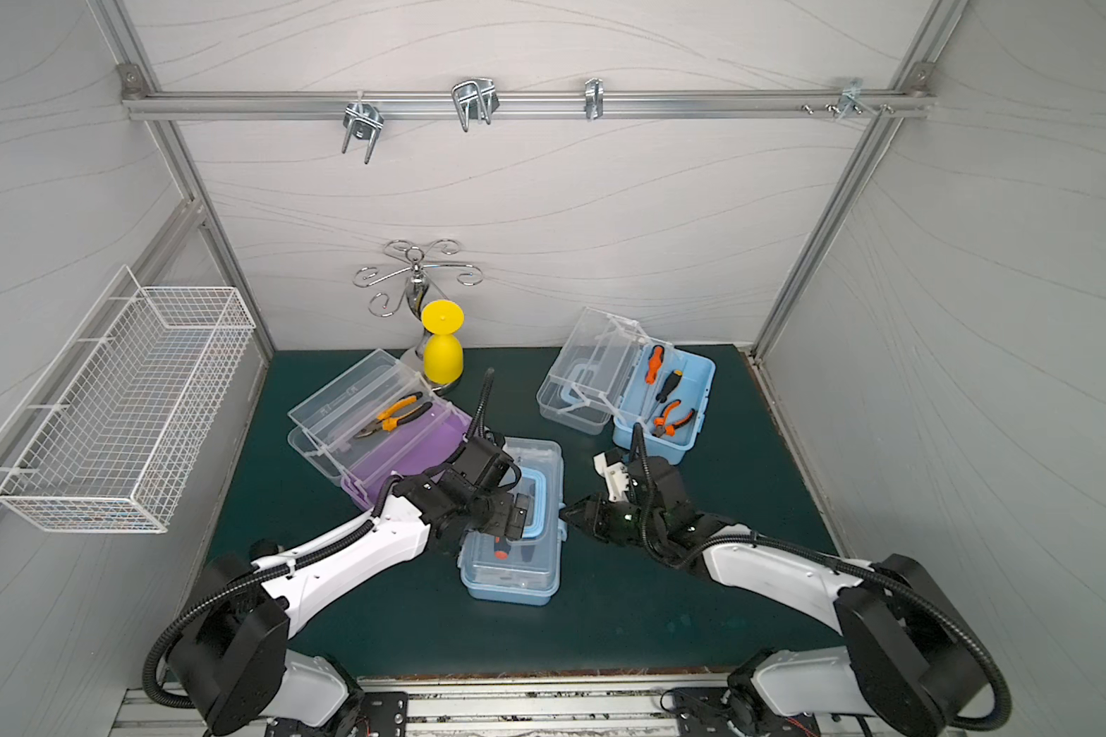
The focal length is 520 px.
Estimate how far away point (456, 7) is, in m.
0.743
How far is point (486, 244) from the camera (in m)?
1.041
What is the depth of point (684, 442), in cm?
99.6
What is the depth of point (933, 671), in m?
0.436
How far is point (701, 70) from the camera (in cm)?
80.4
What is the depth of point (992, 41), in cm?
70.4
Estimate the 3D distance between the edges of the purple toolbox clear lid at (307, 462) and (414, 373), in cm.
26.5
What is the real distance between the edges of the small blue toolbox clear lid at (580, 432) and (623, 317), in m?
0.295
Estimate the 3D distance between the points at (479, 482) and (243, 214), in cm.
72.5
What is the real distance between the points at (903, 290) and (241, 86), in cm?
112.7
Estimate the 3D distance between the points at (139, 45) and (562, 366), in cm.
92.1
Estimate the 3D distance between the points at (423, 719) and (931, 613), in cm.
64.5
